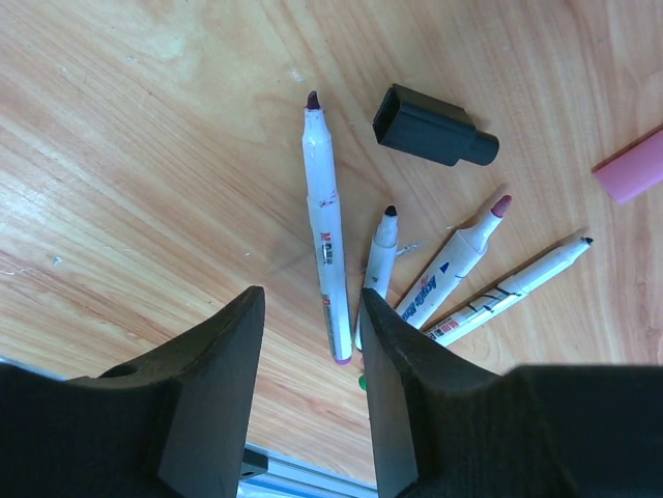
[request] How far left or right should I steer the arm to line up with the white pen seen at column 323, row 199? (in mm)
[reply] right 5 mm
[request] What advance is still needed to bring the fingertips level with the white pen seen at column 323, row 199? (in mm)
[reply] 6 mm
